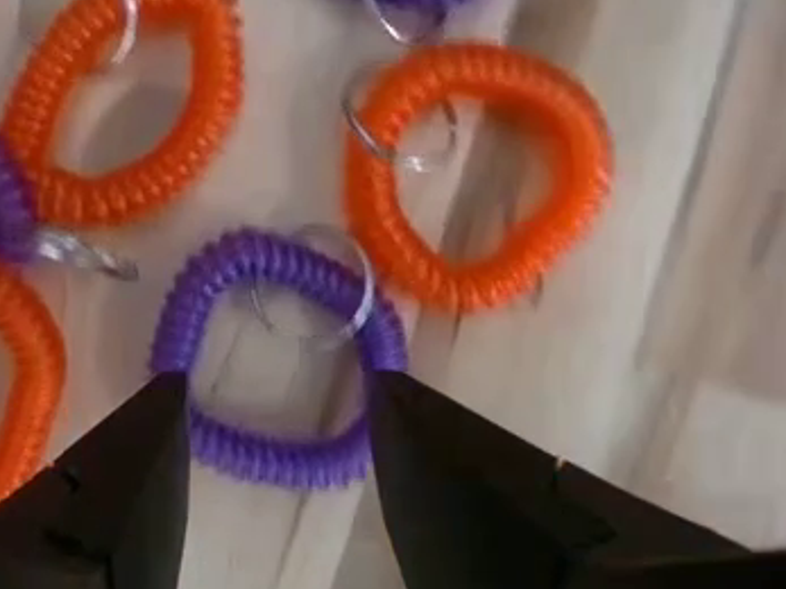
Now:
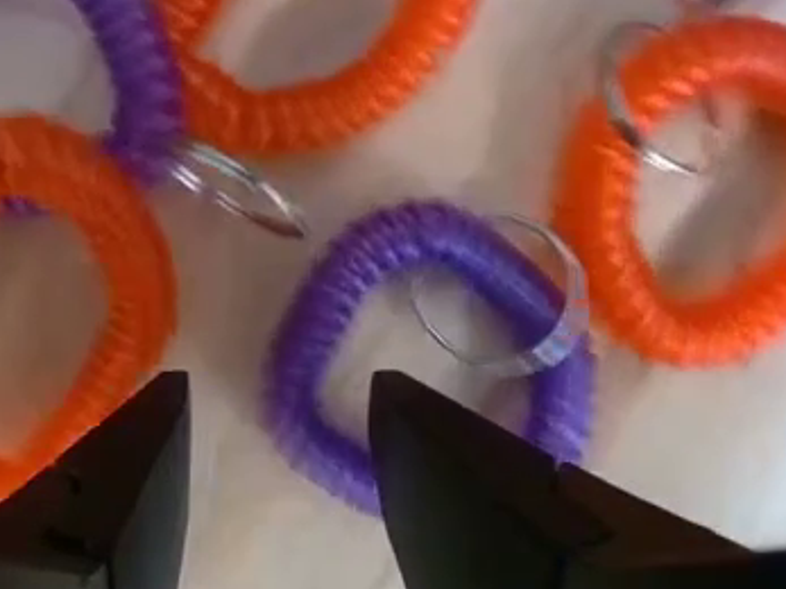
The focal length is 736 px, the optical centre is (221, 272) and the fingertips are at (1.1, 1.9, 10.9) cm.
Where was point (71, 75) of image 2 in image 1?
out of view
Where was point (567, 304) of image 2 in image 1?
[366, 286]
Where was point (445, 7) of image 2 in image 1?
[220, 86]
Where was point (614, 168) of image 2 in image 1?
[379, 174]
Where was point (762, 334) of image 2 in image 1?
[532, 275]
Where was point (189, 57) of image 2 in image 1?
[38, 166]
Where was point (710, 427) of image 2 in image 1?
[523, 358]
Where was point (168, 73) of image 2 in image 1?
[16, 182]
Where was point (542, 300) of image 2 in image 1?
[347, 286]
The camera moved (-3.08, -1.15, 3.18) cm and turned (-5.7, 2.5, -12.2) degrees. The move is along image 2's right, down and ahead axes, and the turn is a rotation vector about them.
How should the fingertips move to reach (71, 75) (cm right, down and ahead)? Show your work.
In image 1: out of view, so can't triangulate
Estimated depth ≈ 11.4 cm
Right of the camera = (x - centre x) × depth / focal length = (71 - 221) × 11.4 / 736 = -2.3 cm
Down from the camera = (y - centre y) × depth / focal length = (75 - 272) × 11.4 / 736 = -3.1 cm
Offset = (right, down, depth) - fingertips = (-2.3, -3.1, 11.4) - (1.1, 1.9, 10.9) = (-3.4, -5.0, 0.5) cm
Between the fingers? no
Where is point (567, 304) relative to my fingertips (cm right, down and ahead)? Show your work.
In image 1: (366, 286)
Lens distortion: small
With the camera's turn undone = (366, 286) rotated by (5.7, -2.5, 12.2) degrees = (335, 240)
Parallax in x = 335 - 567 = -232 px
Pixels from centre = 335 - 221 = 114 px
Depth = (focal length × move right - pixels from centre × move ahead) / parallax = (736 × (-3.08) - 114 × 3.18) / (-232) = (-2266.88 - 362.52) / (-232) = -2629.4 / (-232) = 11.3 cm
Right of the camera = (x - centre x) × depth / focal length = (567 - 221) × 11.3 / 736 = 5.3 cm
Down from the camera = (y - centre y) × depth / focal length = (304 - 272) × 11.3 / 736 = 0.5 cm
Offset = (right, down, depth) - fingertips = (5.3, 0.5, 11.3) - (1.1, 1.9, 10.9) = (4.2, -1.4, 0.4) cm
Between the fingers? maybe
